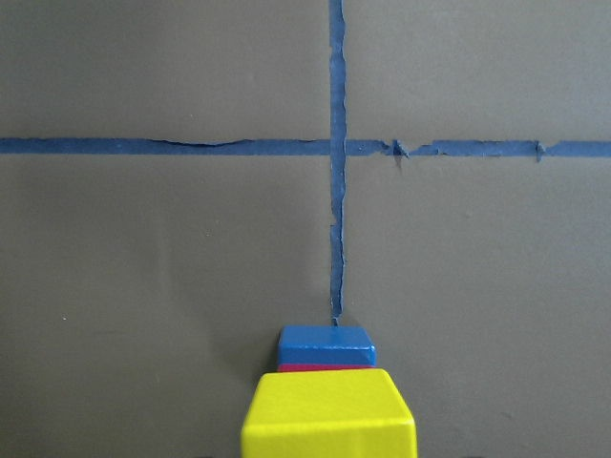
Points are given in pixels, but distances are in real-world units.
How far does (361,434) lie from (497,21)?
0.850 feet

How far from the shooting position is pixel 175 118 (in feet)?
0.900

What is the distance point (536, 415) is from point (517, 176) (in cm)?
14.9

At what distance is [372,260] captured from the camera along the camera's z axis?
0.900 feet

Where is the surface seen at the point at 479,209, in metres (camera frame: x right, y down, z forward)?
(0.108, -0.013, 0.275)

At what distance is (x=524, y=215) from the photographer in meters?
0.275

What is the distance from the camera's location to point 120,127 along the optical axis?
0.274 metres

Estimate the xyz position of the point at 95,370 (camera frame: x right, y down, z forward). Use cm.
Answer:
(-12.9, 8.6, 27.3)

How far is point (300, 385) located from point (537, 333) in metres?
0.182

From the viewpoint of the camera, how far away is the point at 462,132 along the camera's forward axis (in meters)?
0.275

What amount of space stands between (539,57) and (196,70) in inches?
8.41

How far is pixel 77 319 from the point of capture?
27.4cm

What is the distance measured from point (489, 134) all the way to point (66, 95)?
26.3cm

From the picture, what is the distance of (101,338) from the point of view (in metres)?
0.274

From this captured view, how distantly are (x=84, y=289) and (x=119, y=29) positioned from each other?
0.163m

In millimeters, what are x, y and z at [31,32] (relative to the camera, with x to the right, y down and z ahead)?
(-170, -123, 274)

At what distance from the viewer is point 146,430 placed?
274mm

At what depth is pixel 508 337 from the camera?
10.81 inches
